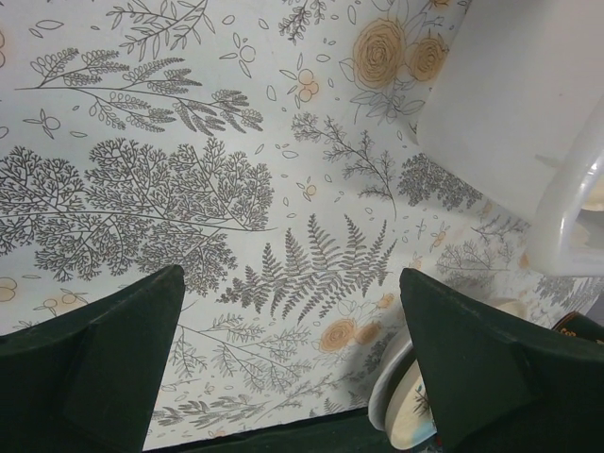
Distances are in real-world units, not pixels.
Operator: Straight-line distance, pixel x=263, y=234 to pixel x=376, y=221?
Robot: approx 97 millimeters
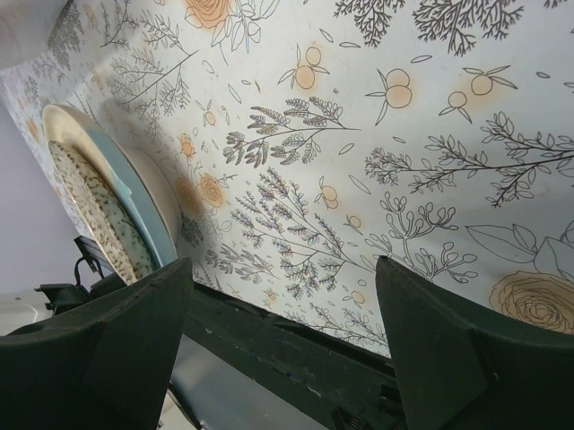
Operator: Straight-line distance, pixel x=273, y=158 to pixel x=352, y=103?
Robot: approx 67 millimeters
